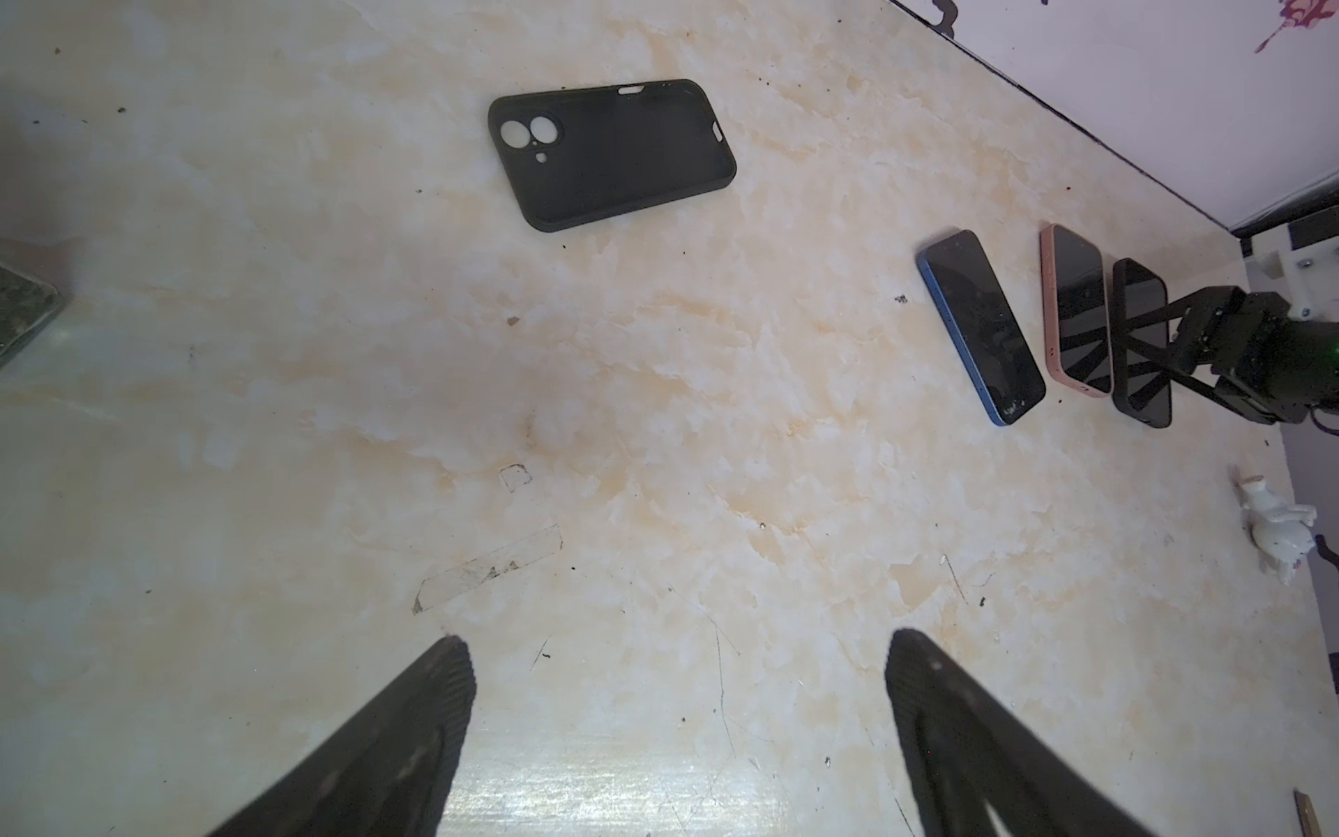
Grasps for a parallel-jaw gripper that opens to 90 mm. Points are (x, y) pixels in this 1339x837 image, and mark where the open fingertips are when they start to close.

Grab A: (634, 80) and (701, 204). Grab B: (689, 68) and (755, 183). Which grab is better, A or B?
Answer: A

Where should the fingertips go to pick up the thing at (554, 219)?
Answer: [[594, 84], [653, 218]]

